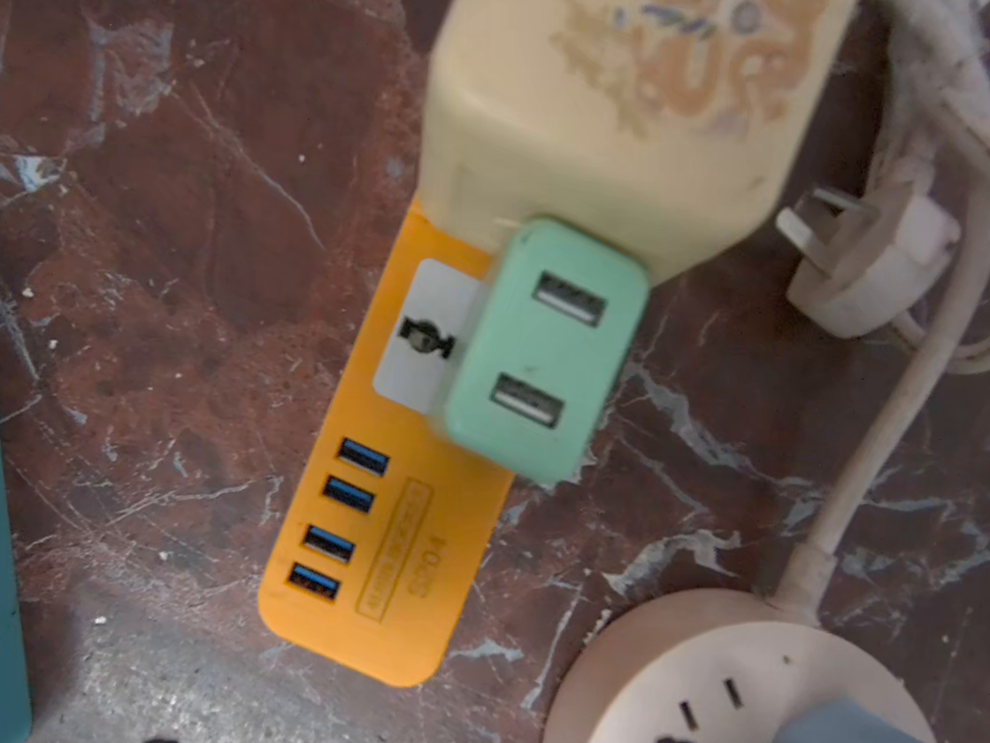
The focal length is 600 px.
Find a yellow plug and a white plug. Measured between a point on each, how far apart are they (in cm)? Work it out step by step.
Yellow plug: at (395, 506), depth ~ 14.8 cm
White plug: at (873, 245), depth ~ 15.0 cm
Difference across the image ~ 13.5 cm
Depth difference = 15.0 - 14.8 = 0.2 cm
Straight-line distance = sqrt(difference across the image**2 + depth difference**2) = sqrt(13.5**2 + 0.2**2) = 13.5 cm
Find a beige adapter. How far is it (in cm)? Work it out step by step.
Location: (643, 27)
Edges: (444, 27), (818, 97)
Size in pixels = sqrt((818 - 444)**2 + (97 - 27)**2) = 380 px
True size ~ 5.7 cm
Distance = focal length * true size / size in pixels = 600 * 5.7 / 380 = 9.0 cm
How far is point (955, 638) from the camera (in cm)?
18.5
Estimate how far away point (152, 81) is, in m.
0.17
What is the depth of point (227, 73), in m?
0.18
